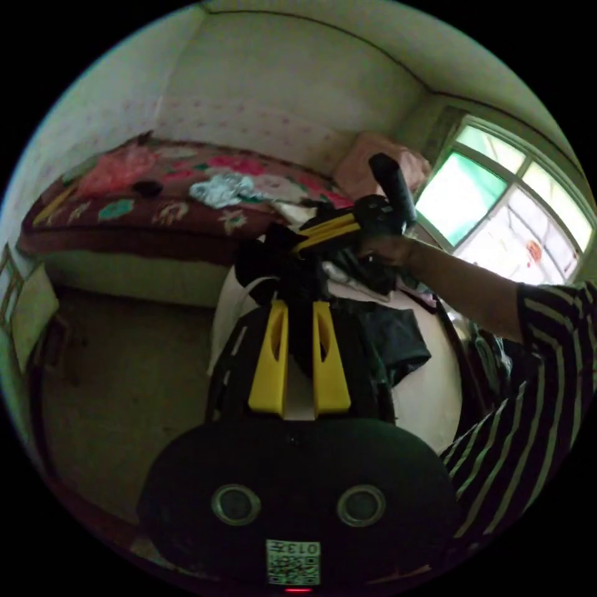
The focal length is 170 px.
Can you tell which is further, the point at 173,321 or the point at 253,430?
the point at 173,321

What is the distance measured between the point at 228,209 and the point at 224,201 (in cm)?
6.8

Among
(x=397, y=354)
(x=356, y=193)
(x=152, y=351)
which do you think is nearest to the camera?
(x=397, y=354)

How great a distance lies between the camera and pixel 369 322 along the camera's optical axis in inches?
19.54

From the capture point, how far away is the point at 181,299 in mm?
903

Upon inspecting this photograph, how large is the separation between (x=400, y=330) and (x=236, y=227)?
72.2 cm

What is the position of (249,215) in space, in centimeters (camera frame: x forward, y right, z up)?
(70.6, -23.0, 39.5)

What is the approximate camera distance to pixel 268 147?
163.0 cm

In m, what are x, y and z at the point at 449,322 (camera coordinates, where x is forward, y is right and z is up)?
(0.746, 0.810, -0.103)

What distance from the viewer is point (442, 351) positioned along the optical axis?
0.63 m

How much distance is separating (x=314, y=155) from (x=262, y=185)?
146.2 cm

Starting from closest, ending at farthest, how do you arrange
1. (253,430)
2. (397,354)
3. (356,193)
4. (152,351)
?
(253,430) → (397,354) → (152,351) → (356,193)

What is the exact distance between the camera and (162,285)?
753 mm

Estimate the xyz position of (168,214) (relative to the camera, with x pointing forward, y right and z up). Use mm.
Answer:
(524, -534, 356)

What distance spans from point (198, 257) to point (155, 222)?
0.780 ft

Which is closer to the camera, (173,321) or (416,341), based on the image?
(416,341)

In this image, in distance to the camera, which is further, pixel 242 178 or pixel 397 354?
pixel 242 178

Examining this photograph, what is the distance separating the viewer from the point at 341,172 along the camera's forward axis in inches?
74.17

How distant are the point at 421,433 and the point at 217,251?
96.9 cm

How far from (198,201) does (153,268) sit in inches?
14.72

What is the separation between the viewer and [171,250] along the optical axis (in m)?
0.58

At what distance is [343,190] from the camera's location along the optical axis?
1.85 metres

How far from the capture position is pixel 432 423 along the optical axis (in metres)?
0.38
